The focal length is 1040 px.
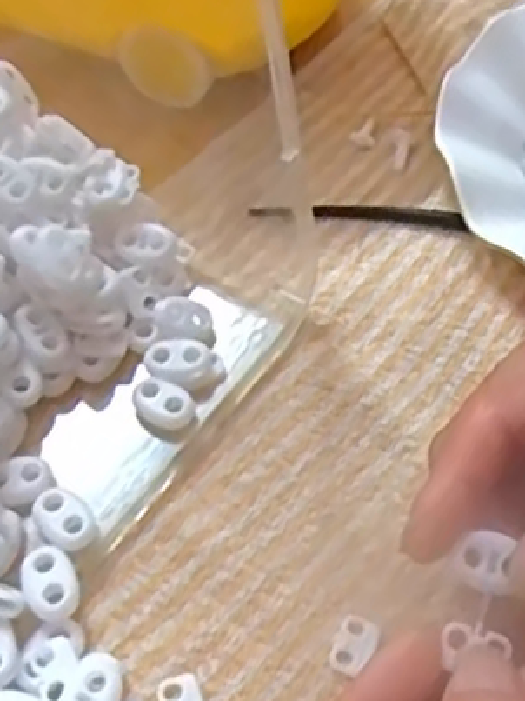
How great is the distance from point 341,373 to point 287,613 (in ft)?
0.280

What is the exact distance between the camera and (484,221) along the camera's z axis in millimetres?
379

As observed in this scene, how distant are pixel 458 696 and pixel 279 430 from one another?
0.409 ft

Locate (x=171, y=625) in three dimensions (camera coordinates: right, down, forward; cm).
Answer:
(-2.7, 8.1, 31.7)

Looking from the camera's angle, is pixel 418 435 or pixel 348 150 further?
pixel 348 150

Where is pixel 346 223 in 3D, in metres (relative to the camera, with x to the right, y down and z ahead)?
(0.033, -0.049, 0.399)

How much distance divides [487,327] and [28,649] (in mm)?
187

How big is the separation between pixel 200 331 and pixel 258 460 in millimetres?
49

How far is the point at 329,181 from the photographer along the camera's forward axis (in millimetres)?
408

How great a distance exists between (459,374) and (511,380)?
0.294 feet

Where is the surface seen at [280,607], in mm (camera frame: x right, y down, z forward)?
(6, 77, 319)

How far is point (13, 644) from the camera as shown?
301 millimetres

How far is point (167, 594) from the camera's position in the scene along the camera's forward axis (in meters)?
0.322

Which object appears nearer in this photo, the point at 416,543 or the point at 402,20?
the point at 416,543

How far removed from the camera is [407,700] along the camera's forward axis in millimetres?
258

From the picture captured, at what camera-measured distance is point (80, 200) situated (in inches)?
13.74

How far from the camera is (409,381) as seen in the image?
1.187 ft

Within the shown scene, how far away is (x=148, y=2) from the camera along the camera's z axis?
38.6 centimetres

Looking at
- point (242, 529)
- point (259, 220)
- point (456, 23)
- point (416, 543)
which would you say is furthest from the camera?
point (456, 23)

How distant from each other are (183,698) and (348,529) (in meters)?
0.072

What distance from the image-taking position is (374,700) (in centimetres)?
25.7

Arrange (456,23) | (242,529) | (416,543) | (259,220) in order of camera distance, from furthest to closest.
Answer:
(456,23) > (259,220) > (242,529) > (416,543)
